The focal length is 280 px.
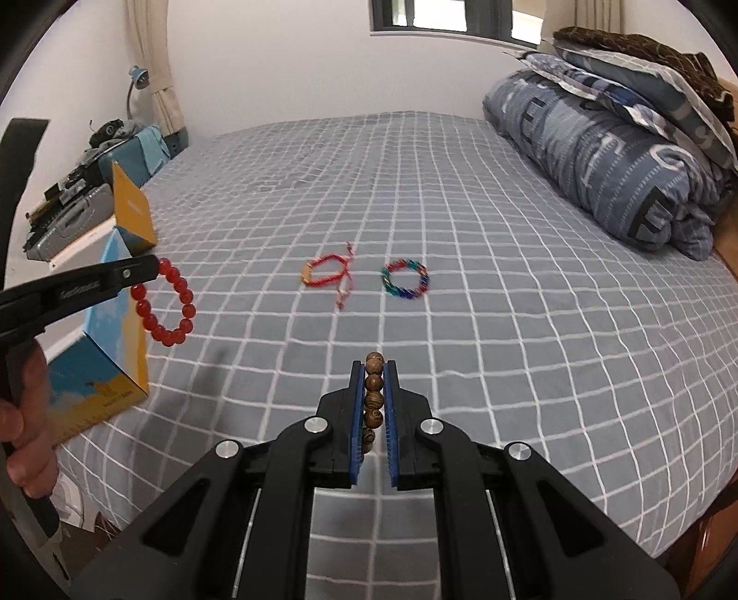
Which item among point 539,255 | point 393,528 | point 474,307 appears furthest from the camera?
point 539,255

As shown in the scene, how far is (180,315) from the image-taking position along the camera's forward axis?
0.313 meters

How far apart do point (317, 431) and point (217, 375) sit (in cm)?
23.7

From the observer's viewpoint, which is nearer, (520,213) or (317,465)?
(317,465)

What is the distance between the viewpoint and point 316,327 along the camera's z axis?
0.296 m

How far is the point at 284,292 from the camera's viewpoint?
33.7 cm

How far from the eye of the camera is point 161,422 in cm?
20.8

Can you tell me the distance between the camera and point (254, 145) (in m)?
0.895

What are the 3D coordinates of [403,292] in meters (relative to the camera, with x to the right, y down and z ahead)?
(0.031, -0.009, 0.328)

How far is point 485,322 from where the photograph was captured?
293 mm

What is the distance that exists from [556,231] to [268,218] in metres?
0.543

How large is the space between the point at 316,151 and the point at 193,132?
2.743 ft

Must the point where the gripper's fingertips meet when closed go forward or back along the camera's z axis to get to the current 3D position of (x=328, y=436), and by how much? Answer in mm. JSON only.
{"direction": "back", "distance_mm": 58}

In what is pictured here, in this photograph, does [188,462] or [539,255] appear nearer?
[188,462]

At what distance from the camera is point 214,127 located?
3.351ft

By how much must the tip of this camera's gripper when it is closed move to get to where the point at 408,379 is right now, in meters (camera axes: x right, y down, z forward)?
(0.028, 0.036, 0.123)

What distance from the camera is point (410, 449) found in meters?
0.068

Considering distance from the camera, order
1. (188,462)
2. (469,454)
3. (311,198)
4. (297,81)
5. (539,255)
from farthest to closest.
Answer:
(297,81) → (311,198) → (539,255) → (188,462) → (469,454)

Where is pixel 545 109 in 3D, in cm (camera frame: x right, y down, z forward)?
(45.7, -51.7, 53.6)

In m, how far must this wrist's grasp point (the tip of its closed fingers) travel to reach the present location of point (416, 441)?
0.059

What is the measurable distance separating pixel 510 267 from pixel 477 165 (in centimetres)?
48.2

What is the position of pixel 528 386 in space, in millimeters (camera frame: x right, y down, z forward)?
(144, 81, 234)

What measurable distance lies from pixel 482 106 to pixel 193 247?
1168 millimetres

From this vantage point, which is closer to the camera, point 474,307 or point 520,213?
point 474,307

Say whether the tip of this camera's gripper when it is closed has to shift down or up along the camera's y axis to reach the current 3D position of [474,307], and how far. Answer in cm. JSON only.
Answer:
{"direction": "up", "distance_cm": 2.9}

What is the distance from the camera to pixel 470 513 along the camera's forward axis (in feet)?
0.141

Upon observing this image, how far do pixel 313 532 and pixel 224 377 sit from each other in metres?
0.173
